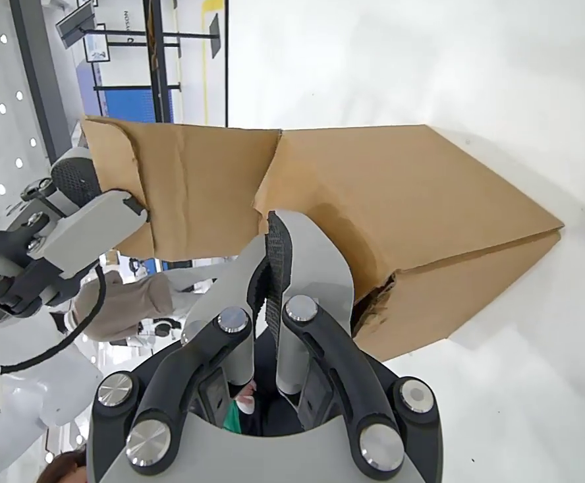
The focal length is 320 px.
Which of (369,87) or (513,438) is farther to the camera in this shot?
(369,87)

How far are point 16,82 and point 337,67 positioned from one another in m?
6.25

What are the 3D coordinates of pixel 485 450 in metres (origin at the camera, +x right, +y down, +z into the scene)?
(0.094, 0.102, 0.154)

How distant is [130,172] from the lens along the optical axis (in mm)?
122

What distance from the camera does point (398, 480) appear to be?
0.182 feet

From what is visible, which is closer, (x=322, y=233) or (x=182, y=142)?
(x=322, y=233)

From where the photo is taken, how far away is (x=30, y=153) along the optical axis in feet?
15.28

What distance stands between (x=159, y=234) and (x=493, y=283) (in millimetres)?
149

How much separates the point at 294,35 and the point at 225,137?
0.546ft

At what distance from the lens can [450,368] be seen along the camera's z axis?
0.17 m

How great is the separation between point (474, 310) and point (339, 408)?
102 millimetres

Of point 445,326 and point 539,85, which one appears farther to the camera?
point 445,326

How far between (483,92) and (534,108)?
22mm

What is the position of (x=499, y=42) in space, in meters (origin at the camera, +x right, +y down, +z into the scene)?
(0.078, -0.074, 0.114)

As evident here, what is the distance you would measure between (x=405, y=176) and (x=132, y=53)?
388.4cm

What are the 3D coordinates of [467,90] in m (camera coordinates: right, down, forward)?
(0.073, -0.063, 0.130)

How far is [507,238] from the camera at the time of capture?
102mm

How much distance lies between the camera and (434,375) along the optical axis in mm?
178

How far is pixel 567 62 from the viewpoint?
0.10 meters

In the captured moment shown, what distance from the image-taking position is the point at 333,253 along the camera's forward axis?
3.81 inches

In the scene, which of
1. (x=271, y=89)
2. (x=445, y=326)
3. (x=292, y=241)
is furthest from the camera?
(x=271, y=89)

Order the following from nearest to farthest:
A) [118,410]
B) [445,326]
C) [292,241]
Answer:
1. [118,410]
2. [292,241]
3. [445,326]

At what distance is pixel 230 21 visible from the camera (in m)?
0.36
